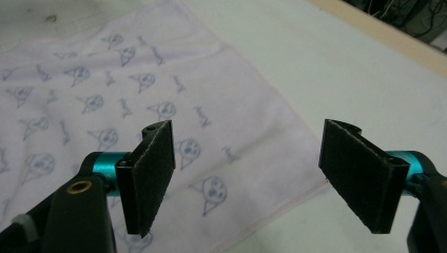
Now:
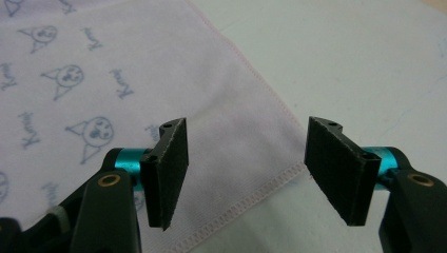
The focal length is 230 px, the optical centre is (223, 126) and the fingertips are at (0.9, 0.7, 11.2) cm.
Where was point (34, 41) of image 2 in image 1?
[140, 84]
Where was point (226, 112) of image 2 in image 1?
[277, 140]
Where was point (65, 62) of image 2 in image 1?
[162, 100]
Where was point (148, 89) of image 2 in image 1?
[221, 121]
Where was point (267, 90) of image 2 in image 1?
[305, 126]
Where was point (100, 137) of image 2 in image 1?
[191, 153]
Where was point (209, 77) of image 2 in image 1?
[263, 115]
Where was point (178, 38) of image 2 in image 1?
[239, 86]
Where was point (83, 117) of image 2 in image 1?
[178, 138]
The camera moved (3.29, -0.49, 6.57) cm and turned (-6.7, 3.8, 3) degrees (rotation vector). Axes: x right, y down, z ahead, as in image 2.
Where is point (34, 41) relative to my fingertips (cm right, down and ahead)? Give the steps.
Match in image 1: (140, 84)
Lens distortion: small
Corrected for the turn = (140, 84) rotated by (6.7, -3.8, -3) degrees = (117, 59)
Parallax in x = 117 - 34 = 83 px
Pixels from centre = 117 - 223 = -106 px
Depth = (focal length · move right - pixels from centre · move ahead) / parallax = (230 · 3.29 - (-106) · 6.57) / 83 = (756.7 - (-696.42)) / 83 = 1453.12 / 83 = 17.5 cm
Right of the camera = (x - centre x) · depth / focal length = (34 - 223) · 17.5 / 230 = -14.4 cm
Down from the camera = (y - centre y) · depth / focal length = (41 - 126) · 17.5 / 230 = -6.5 cm
From the fingertips = (right, down, depth) - fingertips = (-14.4, -6.5, 17.5) - (0.9, 0.7, 11.2) = (-15.3, -7.2, 6.3) cm
Between the fingers? no
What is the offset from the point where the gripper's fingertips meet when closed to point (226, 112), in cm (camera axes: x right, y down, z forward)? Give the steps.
Match in image 1: (277, 140)
Lens distortion: small
Corrected for the turn = (277, 140) rotated by (6.7, -3.8, -3) degrees = (261, 111)
Parallax in x = 261 - 226 = 35 px
Pixels from centre = 261 - 223 = 38 px
Depth = (focal length · move right - pixels from centre · move ahead) / parallax = (230 · 3.29 - 38 · 6.57) / 35 = (756.7 - 249.66) / 35 = 507.04 / 35 = 14.5 cm
Right of the camera = (x - centre x) · depth / focal length = (226 - 223) · 14.5 / 230 = 0.2 cm
Down from the camera = (y - centre y) · depth / focal length = (112 - 126) · 14.5 / 230 = -0.9 cm
From the fingertips = (right, down, depth) - fingertips = (0.2, -0.9, 14.5) - (0.9, 0.7, 11.2) = (-0.7, -1.6, 3.3) cm
Between the fingers? no
